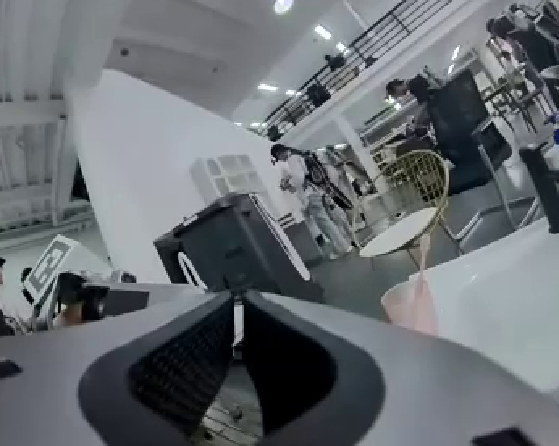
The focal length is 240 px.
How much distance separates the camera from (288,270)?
165.2 cm

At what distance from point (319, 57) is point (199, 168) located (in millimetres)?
4557

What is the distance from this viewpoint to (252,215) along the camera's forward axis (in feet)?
5.201

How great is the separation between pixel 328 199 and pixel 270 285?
1.617 meters

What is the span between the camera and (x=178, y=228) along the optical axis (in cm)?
149.4

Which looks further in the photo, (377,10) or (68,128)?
(377,10)

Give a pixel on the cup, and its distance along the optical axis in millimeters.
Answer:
[409, 306], 364 millimeters

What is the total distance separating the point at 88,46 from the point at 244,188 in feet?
8.212

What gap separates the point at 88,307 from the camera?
6.40 inches

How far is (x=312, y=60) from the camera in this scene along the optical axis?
522.7 centimetres

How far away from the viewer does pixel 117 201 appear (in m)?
1.344

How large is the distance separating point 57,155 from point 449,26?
663.9 centimetres

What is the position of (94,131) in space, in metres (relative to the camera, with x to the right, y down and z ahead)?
(-1.288, -0.594, 1.319)

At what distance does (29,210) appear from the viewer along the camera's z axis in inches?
106.26

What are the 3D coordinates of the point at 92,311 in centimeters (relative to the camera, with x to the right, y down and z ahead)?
(-14.5, 7.8, 16.2)

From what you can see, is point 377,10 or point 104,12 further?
point 377,10

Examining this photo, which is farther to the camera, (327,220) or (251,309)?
(327,220)

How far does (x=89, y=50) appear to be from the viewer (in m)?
1.042
